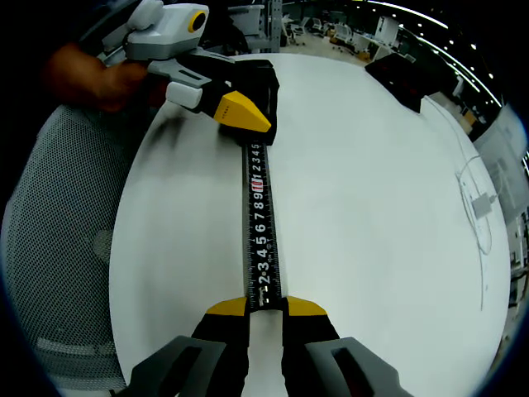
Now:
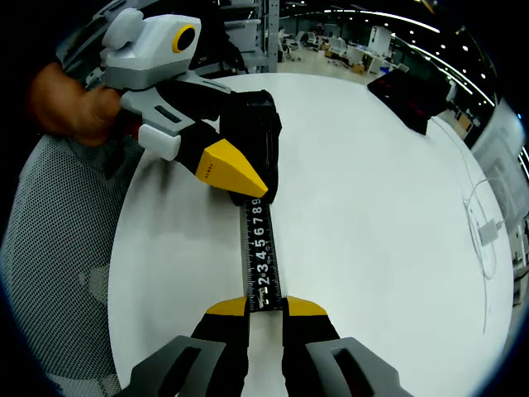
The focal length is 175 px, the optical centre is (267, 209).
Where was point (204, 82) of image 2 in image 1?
[212, 55]
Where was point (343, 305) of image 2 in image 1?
[337, 235]
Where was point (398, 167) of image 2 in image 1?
[388, 131]
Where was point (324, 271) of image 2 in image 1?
[317, 203]
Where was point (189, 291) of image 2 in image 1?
[194, 220]
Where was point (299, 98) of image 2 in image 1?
[298, 73]
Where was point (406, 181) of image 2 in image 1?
[395, 143]
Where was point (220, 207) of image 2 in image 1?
[226, 150]
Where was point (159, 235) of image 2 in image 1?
[170, 177]
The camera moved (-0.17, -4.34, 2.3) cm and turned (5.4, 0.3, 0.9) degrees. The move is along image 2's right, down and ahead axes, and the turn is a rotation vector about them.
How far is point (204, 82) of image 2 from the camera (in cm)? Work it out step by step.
In image 1: (212, 55)
Lens distortion: too large to triangulate
Estimated depth ~ 15.1 cm
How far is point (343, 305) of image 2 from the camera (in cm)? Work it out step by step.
In image 1: (337, 235)
Lens distortion: too large to triangulate
Estimated depth ~ 11.9 cm
